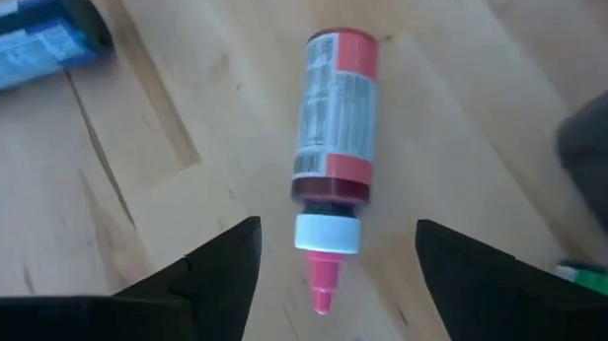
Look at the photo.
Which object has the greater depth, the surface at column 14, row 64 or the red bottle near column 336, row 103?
The surface at column 14, row 64.
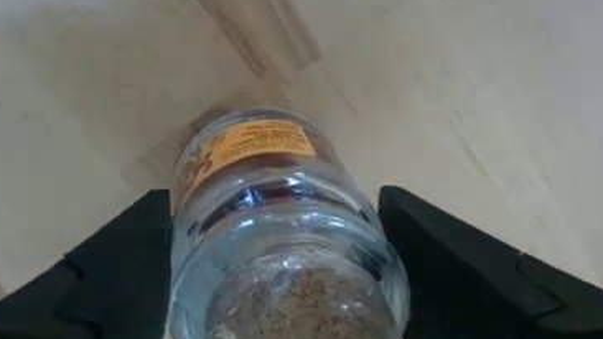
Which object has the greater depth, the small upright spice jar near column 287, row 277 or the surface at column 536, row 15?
The surface at column 536, row 15.
